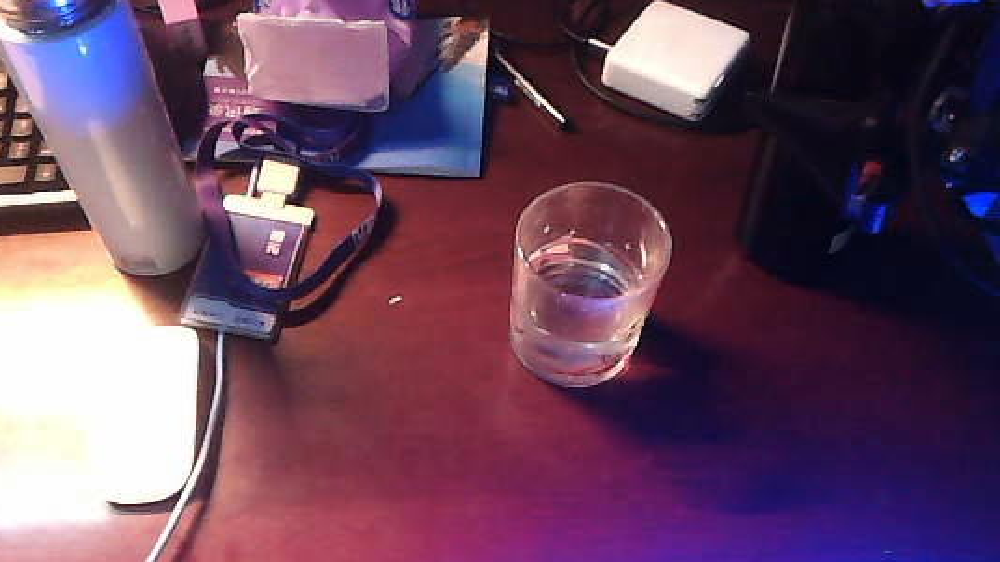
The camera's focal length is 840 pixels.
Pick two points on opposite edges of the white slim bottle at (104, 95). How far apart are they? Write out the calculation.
True size ≈ 6.5 cm
Opposite edges: (40, 128), (153, 71)
Apparent size = √((153 − 40)² + (128 − 71)²) = 127 px
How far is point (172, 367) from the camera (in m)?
0.495
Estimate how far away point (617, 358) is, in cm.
47.9
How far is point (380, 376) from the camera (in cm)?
49.9
